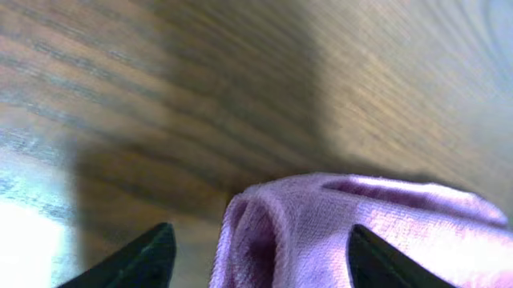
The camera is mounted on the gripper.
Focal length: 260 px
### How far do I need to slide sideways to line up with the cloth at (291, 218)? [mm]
14 right

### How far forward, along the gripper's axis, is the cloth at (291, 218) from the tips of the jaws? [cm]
0.9

